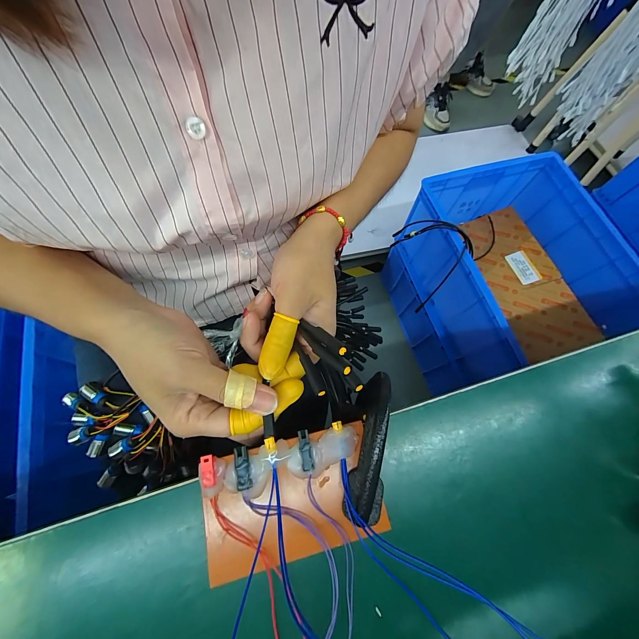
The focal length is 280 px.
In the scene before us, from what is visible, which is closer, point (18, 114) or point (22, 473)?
point (18, 114)

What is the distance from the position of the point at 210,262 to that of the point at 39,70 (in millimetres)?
171

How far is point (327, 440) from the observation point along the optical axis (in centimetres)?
19.8

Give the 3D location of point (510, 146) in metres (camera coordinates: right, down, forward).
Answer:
(0.836, -0.758, 1.220)

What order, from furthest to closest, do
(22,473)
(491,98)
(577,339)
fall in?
1. (491,98)
2. (577,339)
3. (22,473)

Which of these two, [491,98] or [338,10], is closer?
[338,10]

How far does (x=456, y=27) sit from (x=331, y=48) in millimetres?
132

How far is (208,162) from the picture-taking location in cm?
19.2

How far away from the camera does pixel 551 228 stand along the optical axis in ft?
2.503

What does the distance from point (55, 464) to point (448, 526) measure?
0.620 meters

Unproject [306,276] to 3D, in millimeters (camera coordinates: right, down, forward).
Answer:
(-9, -33, 210)

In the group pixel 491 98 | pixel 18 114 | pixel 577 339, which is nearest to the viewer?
pixel 18 114

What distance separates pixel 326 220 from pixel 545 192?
32.91 inches

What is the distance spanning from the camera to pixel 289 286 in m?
0.206

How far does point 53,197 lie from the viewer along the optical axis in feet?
0.571

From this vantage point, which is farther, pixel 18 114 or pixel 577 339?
pixel 577 339

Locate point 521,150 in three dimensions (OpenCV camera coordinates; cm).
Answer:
(87.5, -73.3, 120.8)

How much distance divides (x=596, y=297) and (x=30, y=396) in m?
1.221

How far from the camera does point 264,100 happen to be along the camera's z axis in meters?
0.177

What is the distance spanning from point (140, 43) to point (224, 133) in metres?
0.055

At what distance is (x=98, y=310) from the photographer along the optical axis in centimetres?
20.6

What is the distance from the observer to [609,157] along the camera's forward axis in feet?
3.115

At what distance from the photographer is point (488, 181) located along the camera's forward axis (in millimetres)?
754
